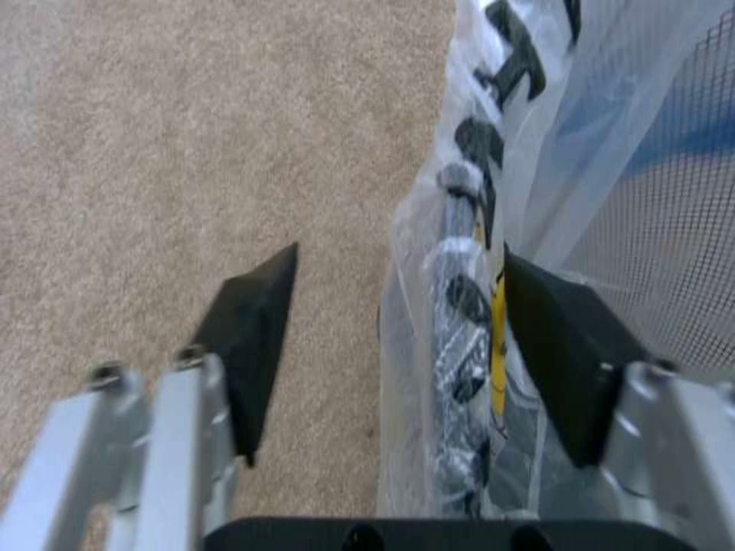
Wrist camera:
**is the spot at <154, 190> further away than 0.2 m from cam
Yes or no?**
yes

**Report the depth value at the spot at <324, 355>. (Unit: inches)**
The depth is 13.3 in.

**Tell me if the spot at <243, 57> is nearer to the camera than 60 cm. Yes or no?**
yes

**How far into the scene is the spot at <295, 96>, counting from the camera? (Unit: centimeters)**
That's 38.8 cm.

